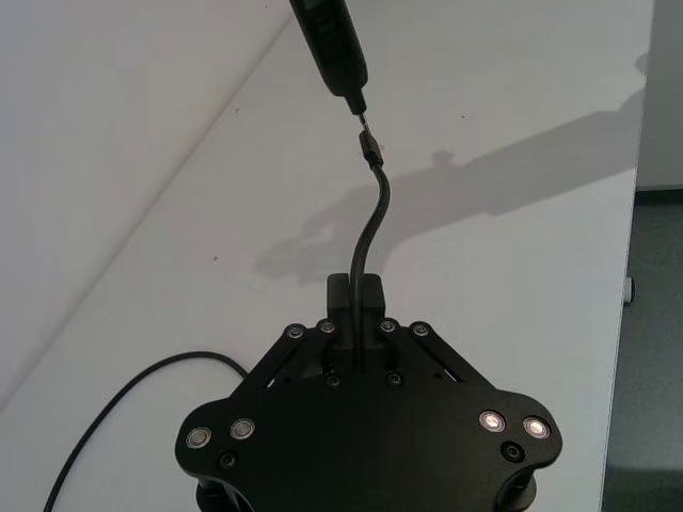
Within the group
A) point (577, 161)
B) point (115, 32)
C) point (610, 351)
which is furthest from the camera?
point (115, 32)

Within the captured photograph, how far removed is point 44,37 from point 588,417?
61.8cm

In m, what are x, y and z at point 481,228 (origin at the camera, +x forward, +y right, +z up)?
(0.332, 0.112, 0.023)

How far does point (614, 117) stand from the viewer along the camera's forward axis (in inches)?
13.72

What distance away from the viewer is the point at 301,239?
41.6 centimetres

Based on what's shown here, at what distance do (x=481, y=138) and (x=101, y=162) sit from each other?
0.47 meters

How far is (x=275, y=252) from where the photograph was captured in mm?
420

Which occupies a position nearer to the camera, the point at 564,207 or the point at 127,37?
the point at 564,207

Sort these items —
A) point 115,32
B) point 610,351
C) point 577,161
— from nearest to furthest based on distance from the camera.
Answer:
point 610,351, point 577,161, point 115,32

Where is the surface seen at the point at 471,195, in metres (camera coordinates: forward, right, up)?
(0.357, 0.111, 0.053)

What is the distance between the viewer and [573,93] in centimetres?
38.5

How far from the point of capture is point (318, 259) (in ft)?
1.28

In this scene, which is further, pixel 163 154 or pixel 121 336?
pixel 163 154

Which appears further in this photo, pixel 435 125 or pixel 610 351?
pixel 435 125

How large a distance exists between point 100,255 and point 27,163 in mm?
134

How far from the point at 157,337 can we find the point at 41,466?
14.4cm

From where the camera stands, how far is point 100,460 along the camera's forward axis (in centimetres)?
35.2

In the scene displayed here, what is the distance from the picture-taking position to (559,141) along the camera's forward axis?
14.02 inches

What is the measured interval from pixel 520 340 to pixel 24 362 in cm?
50.4

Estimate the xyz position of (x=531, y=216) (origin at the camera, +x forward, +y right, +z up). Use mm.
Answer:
(320, 147, 32)

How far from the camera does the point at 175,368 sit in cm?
38.8

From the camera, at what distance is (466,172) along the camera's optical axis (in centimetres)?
37.6

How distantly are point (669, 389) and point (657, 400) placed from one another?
0.109ft
